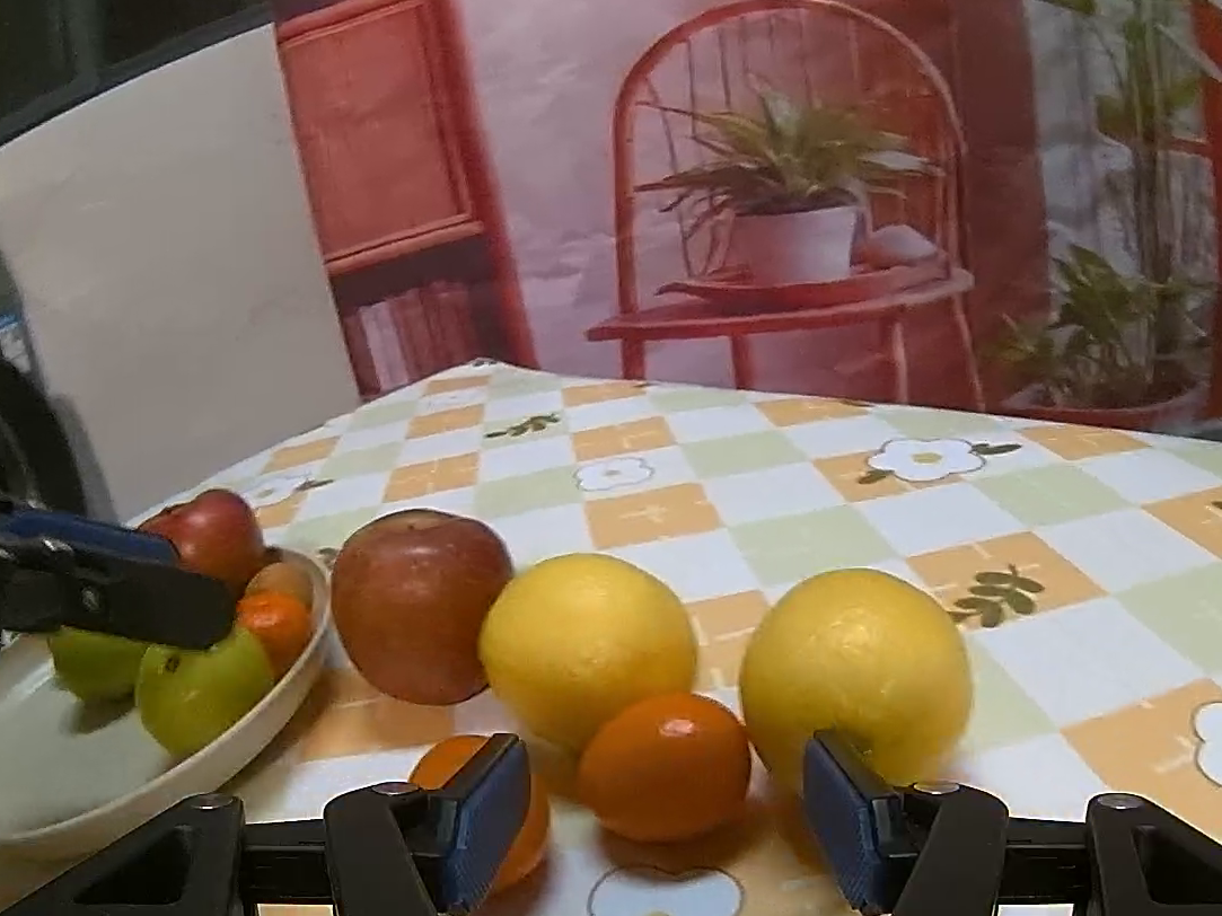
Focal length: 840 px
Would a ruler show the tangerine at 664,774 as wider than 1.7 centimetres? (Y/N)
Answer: Y.
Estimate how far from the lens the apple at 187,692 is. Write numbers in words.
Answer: Twenty-two centimetres.
